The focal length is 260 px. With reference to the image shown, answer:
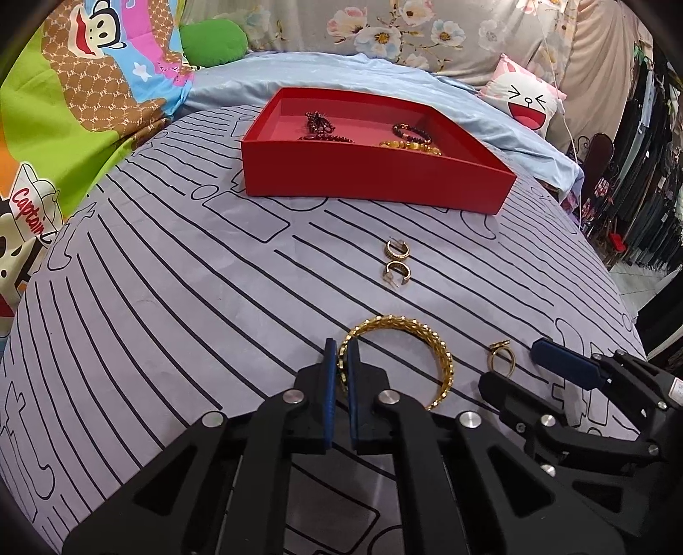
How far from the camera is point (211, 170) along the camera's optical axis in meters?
0.222

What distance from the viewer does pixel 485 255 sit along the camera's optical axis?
19.1 centimetres

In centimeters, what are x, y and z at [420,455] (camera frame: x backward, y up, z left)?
(-5.3, -4.5, -2.0)

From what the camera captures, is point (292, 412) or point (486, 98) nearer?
point (292, 412)

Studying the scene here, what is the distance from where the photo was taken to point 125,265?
0.140 m

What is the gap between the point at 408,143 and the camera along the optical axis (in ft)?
0.990

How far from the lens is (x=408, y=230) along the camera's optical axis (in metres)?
0.195

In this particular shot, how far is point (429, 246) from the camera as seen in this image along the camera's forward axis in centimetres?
18.7

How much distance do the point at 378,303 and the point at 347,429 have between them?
2.88 inches

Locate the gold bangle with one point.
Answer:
(427,354)

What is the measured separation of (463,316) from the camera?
0.152m

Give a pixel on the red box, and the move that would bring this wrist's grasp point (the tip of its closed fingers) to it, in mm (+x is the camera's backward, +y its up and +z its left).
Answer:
(376,179), offset (-65, 112, -28)

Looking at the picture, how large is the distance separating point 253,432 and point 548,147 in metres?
1.007

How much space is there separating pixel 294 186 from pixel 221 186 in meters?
0.072

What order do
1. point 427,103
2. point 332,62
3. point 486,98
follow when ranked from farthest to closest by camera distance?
point 486,98
point 332,62
point 427,103

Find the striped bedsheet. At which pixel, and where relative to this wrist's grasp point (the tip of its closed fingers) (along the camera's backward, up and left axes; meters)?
[171, 320], offset (0.007, 0.011, 0.095)

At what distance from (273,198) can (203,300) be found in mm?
102

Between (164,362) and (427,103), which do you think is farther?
(427,103)

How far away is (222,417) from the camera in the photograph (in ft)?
0.214

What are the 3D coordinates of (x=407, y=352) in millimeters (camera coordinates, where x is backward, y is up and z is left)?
(-133, -40, -35)
